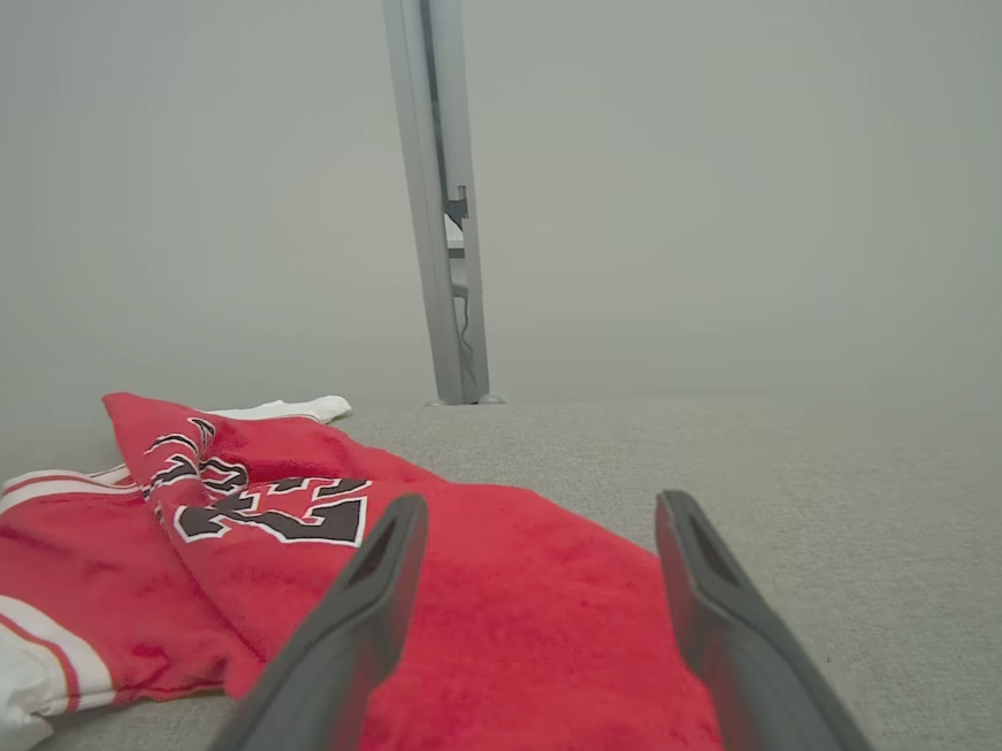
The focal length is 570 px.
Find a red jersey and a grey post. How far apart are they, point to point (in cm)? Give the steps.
Red jersey: pixel (511, 644), depth: about 21.0 cm
Grey post: pixel (431, 207), depth: about 65.0 cm
Difference across the image: about 33.7 cm
Depth difference = 65.0 - 21.0 = 44.0 cm
Total distance = sqrt(difference across the image^2 + depth difference^2) = sqrt(33.7^2 + 44.0^2) = 55.4 cm
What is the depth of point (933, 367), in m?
0.709
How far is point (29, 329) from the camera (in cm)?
73.3
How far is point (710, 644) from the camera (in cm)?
8.1
